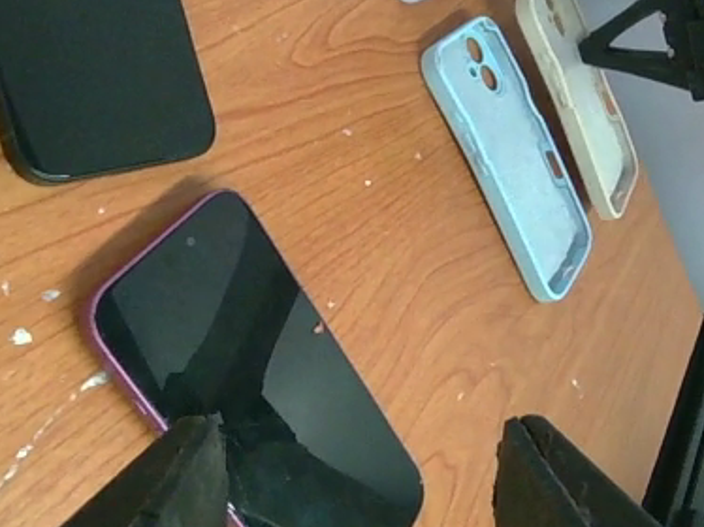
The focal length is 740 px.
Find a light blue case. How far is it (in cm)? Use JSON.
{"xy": [473, 76], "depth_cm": 39.6}
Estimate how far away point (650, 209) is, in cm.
56.1
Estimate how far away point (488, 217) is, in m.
0.382
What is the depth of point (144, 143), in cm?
22.7
